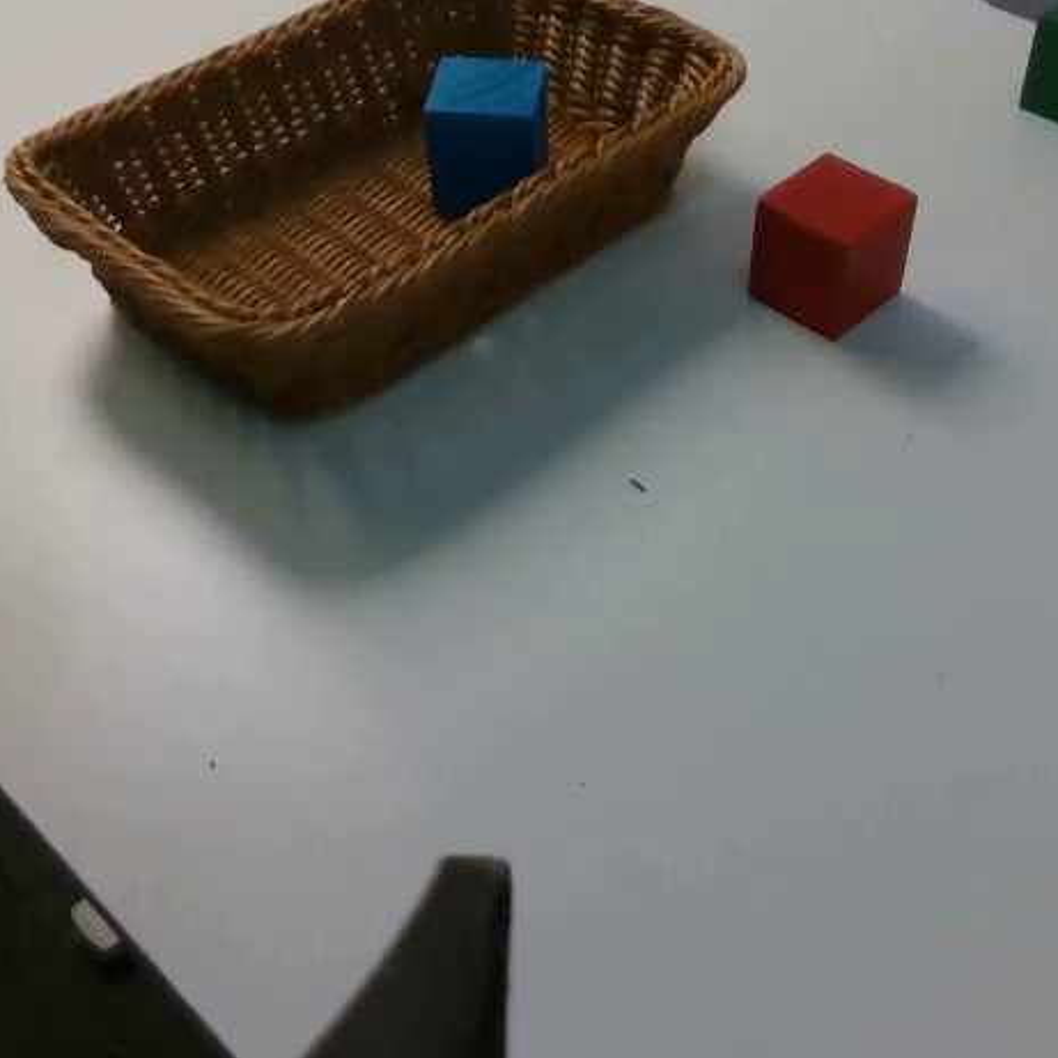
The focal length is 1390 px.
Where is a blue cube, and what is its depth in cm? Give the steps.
Pixel: (487, 102)
Edges: (428, 137), (547, 137)
Span in the image = 547 - 428 = 119 px
Real span ≈ 5.3 cm
Distance = focal length * real span / span in the image = 1390 * 5.3 / 119 = 61.9 cm
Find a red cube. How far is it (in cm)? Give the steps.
Pixel: (834, 228)
Edges: (795, 319), (864, 169)
Span in the image = sqrt((864 - 795)^2 + (319 - 169)^2) = 165 px
Real span ≈ 6.9 cm
Distance = focal length * real span / span in the image = 1390 * 6.9 / 165 = 58.1 cm
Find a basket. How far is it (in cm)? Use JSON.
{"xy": [249, 205], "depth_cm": 67.5}
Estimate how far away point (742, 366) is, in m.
0.600
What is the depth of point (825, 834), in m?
0.443
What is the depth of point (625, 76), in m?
0.693
